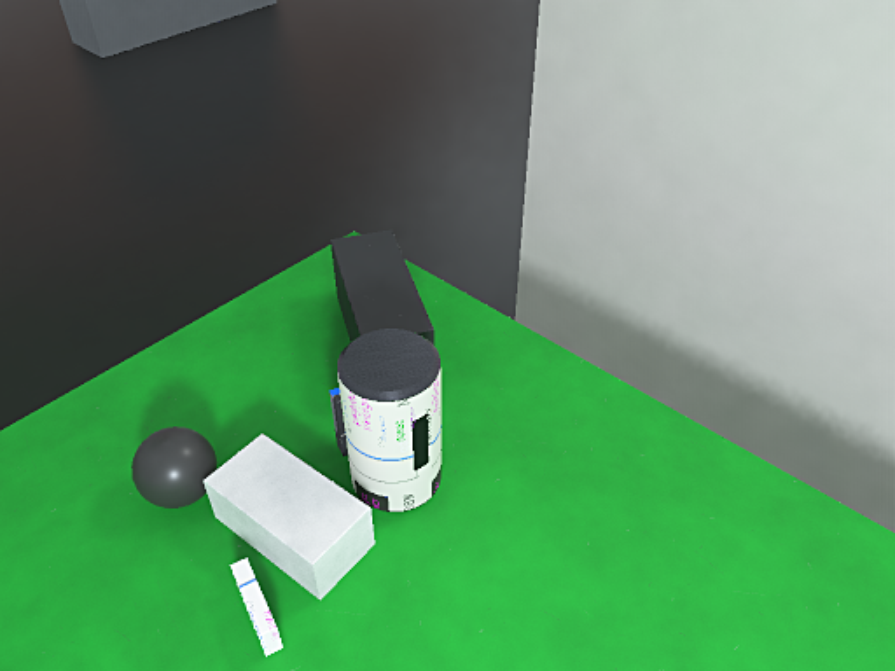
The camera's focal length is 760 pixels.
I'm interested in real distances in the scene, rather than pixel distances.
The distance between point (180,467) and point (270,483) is 6.1 cm.
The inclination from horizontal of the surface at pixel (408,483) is 90 deg.
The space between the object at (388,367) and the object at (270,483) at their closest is 1.9 cm.
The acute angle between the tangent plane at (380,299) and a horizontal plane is 0 deg.
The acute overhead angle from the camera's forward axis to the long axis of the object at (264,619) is 30 deg.
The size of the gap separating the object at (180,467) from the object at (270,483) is 0.8 cm.
